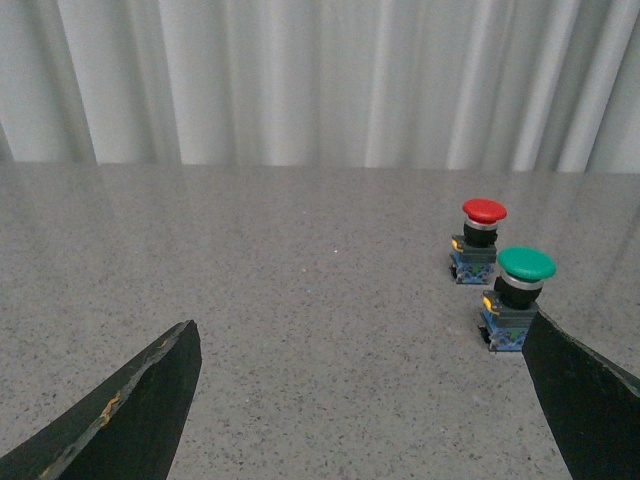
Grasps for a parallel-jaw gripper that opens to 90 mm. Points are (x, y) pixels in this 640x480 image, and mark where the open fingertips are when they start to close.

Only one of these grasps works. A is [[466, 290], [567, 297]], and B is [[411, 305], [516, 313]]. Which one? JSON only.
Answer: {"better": "A", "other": "finger_hits_object"}

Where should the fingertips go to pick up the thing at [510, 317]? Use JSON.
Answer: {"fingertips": [[476, 282], [561, 306]]}

